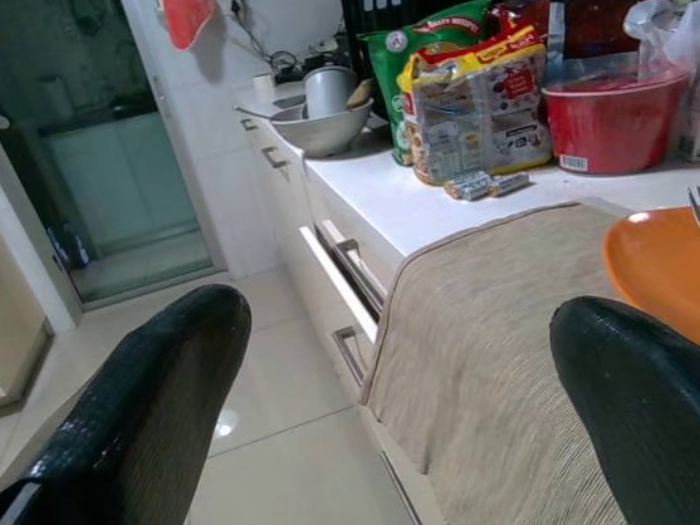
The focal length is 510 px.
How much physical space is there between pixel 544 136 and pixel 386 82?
0.657 feet

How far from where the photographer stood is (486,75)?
1.707 feet

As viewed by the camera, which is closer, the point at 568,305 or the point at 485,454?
the point at 568,305

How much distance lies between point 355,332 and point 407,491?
0.254 m

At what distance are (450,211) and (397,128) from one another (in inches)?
6.99

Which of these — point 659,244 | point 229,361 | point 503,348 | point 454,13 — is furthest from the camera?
point 454,13

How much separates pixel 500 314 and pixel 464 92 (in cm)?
29.1

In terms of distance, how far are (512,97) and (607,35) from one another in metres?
0.138

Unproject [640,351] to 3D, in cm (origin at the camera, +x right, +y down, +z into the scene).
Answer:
(4.4, 1.3, 7.5)

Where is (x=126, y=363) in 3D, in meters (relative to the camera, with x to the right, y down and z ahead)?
(-0.030, 0.014, 0.068)

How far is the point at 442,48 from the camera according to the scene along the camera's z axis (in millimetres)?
581

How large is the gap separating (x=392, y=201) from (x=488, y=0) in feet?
0.909

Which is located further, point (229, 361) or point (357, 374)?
point (357, 374)

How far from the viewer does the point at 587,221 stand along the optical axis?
41.9 cm

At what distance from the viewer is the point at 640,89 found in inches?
18.03

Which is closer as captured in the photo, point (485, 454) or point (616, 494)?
point (616, 494)

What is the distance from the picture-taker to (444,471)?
1.162 feet

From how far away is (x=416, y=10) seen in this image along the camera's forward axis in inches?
24.89

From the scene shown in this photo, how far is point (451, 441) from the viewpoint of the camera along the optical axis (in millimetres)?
347

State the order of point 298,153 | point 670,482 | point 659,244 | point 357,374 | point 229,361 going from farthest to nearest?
point 298,153, point 357,374, point 659,244, point 229,361, point 670,482

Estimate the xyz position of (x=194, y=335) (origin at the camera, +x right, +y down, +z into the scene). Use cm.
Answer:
(-2.4, 1.1, 7.9)

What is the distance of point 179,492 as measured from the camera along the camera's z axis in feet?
0.237

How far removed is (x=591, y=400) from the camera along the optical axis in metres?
0.089
